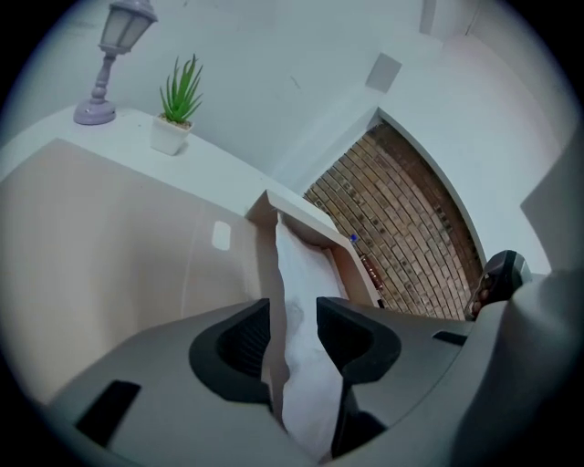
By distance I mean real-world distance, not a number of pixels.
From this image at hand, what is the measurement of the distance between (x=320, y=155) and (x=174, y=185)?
0.81 m

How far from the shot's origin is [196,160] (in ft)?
0.58

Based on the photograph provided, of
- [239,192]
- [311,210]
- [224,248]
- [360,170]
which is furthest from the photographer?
[360,170]

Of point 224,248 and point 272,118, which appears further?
point 272,118

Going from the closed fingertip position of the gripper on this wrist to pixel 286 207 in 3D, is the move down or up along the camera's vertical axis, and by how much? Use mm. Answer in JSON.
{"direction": "up", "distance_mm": 84}

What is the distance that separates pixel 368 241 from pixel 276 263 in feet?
2.95

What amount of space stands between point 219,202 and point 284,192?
0.23 m

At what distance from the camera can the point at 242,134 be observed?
0.48m

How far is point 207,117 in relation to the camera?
333 mm

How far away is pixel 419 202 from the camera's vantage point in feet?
2.29

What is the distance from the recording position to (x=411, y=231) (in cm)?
74.7

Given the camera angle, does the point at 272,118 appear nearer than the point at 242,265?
No

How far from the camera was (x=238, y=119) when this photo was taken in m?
0.42

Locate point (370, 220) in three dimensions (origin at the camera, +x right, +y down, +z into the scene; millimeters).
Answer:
(525, -82, 863)

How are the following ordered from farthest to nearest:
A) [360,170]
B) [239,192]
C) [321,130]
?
1. [360,170]
2. [321,130]
3. [239,192]

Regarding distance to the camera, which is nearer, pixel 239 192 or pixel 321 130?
pixel 239 192

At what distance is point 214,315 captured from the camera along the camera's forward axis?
0.207 feet

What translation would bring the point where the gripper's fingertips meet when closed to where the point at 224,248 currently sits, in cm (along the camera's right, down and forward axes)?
(-7.8, -3.7, 2.1)

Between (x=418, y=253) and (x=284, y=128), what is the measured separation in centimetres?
112.4

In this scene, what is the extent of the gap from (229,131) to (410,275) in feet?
4.36

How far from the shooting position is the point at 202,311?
8.3 centimetres

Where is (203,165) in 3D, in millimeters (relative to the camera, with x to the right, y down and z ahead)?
(-142, -106, 183)

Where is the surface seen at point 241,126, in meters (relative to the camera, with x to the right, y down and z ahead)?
(-0.204, -0.421, 0.447)

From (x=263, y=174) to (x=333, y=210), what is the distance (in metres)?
0.72

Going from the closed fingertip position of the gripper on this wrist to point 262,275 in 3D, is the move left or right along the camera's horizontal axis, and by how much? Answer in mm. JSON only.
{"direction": "left", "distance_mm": 41}

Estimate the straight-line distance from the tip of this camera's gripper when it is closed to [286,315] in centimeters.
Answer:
4.4

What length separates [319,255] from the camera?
0.23 m
